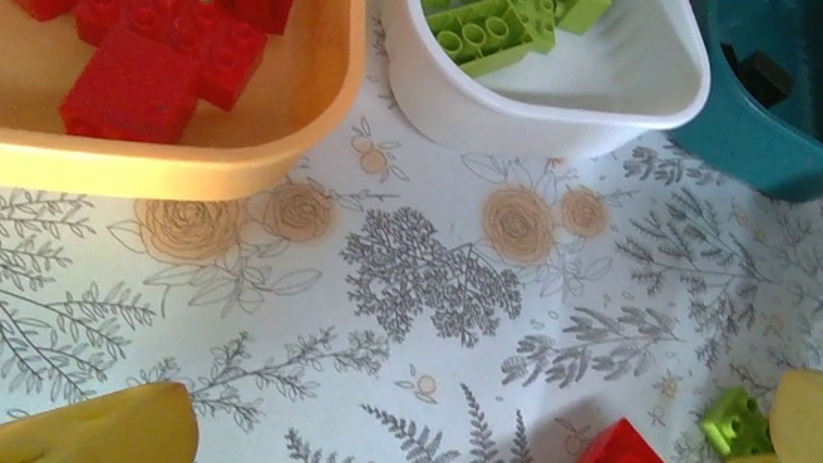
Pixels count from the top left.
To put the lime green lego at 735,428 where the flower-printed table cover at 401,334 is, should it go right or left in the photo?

left

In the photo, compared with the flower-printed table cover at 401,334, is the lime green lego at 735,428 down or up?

down

